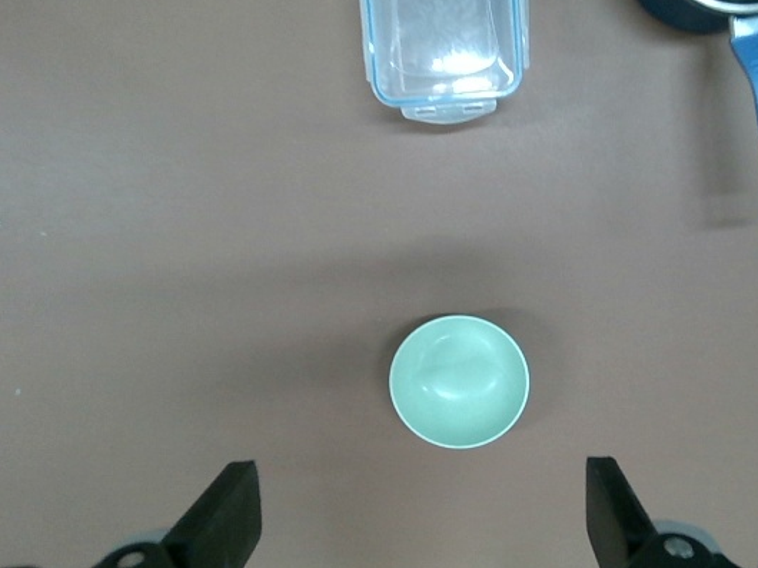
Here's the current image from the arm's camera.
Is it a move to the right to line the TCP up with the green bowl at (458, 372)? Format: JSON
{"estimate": true}
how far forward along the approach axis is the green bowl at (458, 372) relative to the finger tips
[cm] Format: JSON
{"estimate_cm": 40.1}
